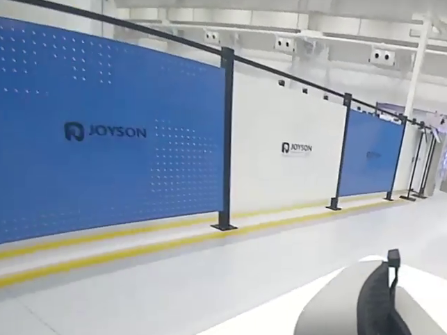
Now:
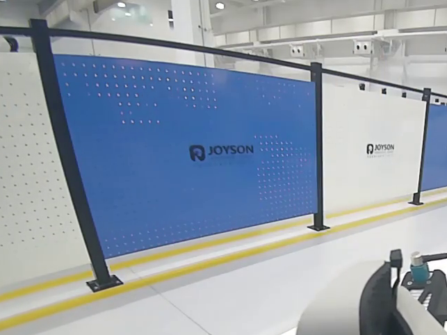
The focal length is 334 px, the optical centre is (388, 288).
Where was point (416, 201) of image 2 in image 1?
[333, 206]
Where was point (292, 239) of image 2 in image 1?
[191, 238]
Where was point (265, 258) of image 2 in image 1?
[159, 258]
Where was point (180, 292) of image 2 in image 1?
[44, 296]
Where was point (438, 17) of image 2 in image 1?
[362, 27]
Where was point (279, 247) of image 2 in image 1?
[178, 246]
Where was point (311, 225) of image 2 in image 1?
[215, 224]
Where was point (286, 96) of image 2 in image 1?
[192, 79]
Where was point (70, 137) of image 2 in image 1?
out of view
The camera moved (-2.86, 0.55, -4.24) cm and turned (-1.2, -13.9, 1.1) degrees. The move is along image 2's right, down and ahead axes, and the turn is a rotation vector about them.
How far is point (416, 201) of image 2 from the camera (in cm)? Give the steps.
In image 1: (333, 206)
Lens distortion: small
With the camera's turn undone = (333, 206) rotated by (1.2, 13.9, -1.1) degrees = (413, 200)
Disparity in x = 413 - 416 = -3 px, too small to triangulate
Estimated depth: about 367.3 cm
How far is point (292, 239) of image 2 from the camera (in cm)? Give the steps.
In image 1: (191, 238)
Lens distortion: too large to triangulate
Estimated depth: about 239.5 cm
